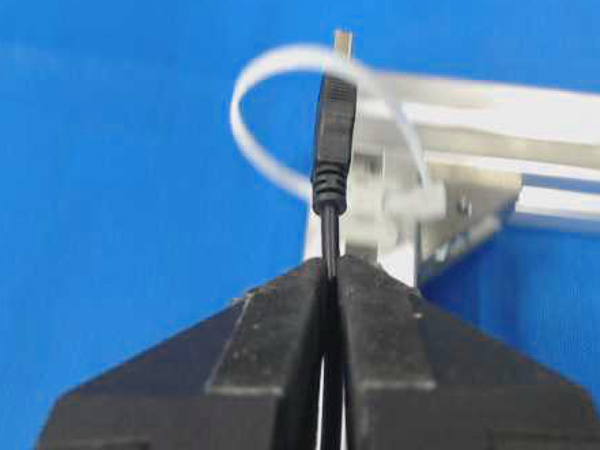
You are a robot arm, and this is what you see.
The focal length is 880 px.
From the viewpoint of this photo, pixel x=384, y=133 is 235 mm away.
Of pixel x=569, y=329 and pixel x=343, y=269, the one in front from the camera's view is pixel x=343, y=269.
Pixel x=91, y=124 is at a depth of 268 mm.
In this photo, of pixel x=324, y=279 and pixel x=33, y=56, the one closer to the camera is pixel x=324, y=279.
